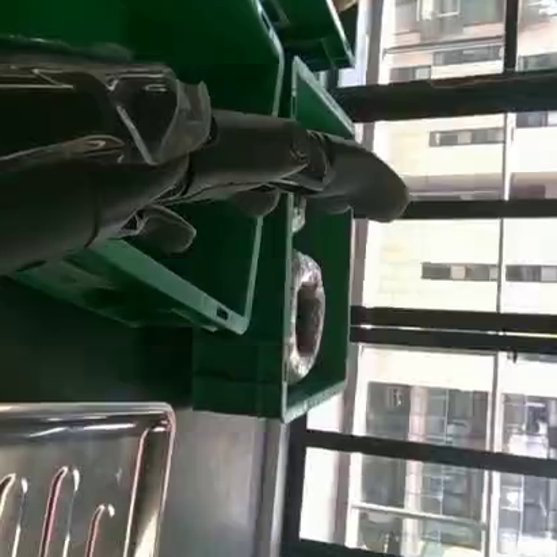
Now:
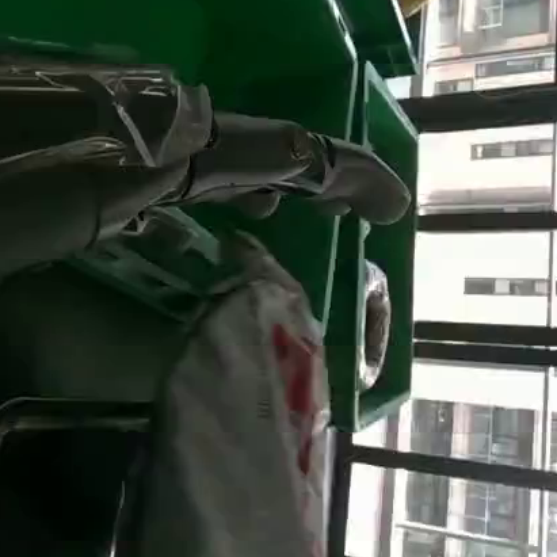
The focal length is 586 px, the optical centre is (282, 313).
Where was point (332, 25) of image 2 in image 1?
[257, 21]
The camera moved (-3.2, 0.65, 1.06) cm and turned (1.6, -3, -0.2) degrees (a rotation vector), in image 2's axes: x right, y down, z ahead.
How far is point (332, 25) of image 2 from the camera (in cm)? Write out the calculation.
Match in image 1: (257, 21)
Lens distortion: small
Corrected for the turn = (257, 21) rotated by (-1.6, 3, 0.2) degrees = (289, 41)
Disparity in x = 289 - 332 = -43 px
Pixels from centre = 289 - 282 = 7 px
Depth = (focal length × move right - pixels from centre × move ahead) / disparity = (586 × (-3.2) - 7 × 1.06) / (-43) = (-1875.2 - 7.42) / (-43) = -1882.62 / (-43) = 43.8 cm
